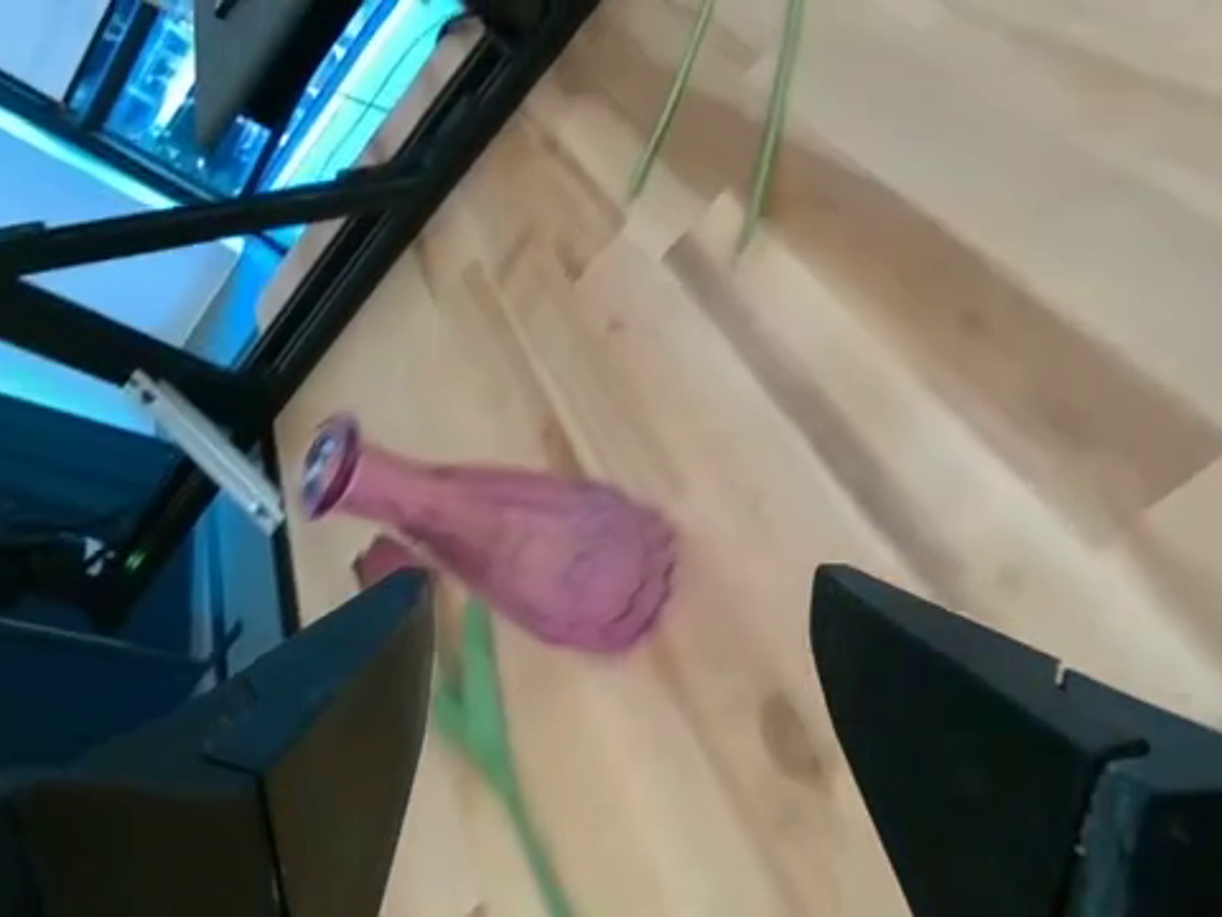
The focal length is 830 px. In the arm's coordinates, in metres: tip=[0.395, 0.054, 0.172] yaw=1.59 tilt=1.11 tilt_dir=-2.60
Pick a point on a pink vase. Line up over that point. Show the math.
Pink vase: at (518, 551)
Going straight down, the gripper lands at: (1067, 769)
Offset right in the image: about -0.136 m
Offset up in the image: about 0.081 m
Image right, in the arm's axes = (cos(yaw), sin(yaw)) = (cos(1.59), sin(1.59)) = (-0.019, 1.000)
Image up, in the arm's axes = (-sin(yaw), cos(yaw)) = (-1.000, -0.019)
Move = offset right * image right + offset up * image up = -0.136 * (-0.019, 1.000) + 0.081 * (-1.000, -0.019) = (-0.078, -0.138) m
Goal = tip + move = (0.395, 0.054) + (-0.078, -0.138) = (0.317, -0.084) m
Length of the move = sqrt((-0.078)^2 + (-0.138)^2) = 0.159 m
Lined up before the move (within 0.02 m)? 0.159 >= 0.02, so no
